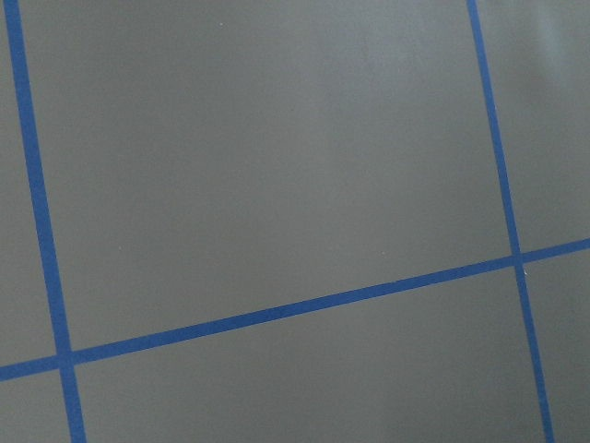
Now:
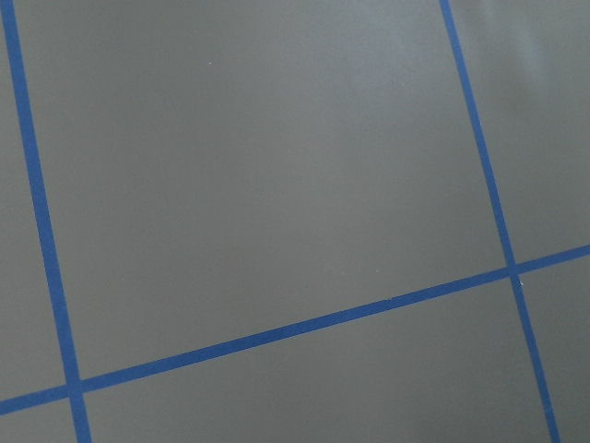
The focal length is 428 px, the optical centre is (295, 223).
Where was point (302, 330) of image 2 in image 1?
[304, 310]
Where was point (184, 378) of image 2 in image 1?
[181, 354]
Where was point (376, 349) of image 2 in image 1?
[377, 332]
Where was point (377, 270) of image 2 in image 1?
[383, 252]
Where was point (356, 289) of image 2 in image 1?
[360, 270]
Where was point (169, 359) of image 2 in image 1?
[165, 333]
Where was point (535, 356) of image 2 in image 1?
[533, 346]
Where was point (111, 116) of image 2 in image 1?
[113, 74]
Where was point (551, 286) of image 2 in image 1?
[554, 277]
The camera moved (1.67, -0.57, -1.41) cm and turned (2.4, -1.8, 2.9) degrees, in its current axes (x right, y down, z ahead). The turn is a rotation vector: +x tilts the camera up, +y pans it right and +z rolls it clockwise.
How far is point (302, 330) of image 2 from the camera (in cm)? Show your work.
Match in image 1: (304, 310)
Lens distortion: small
Corrected for the turn = (304, 310) rotated by (-2.4, 1.8, -2.9) degrees = (323, 328)
Shift in x = 323 - 302 = 21 px
Pixels from centre = 323 - 295 = 28 px
Depth = (focal length * move right - pixels from centre * move ahead) / shift = (428 * 1.67 - 28 * (-1.41)) / 21 = (714.76 - (-39.48)) / 21 = 754.24 / 21 = 35.9 cm
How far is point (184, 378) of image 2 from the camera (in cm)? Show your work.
Match in image 1: (181, 354)
Lens distortion: small
Corrected for the turn = (181, 354) rotated by (-2.4, 1.8, -2.9) degrees = (201, 378)
Shift in x = 201 - 184 = 17 px
Pixels from centre = 201 - 295 = -94 px
Depth = (focal length * move right - pixels from centre * move ahead) / shift = (428 * 1.67 - (-94) * (-1.41)) / 17 = (714.76 - 132.54) / 17 = 582.22 / 17 = 34.2 cm
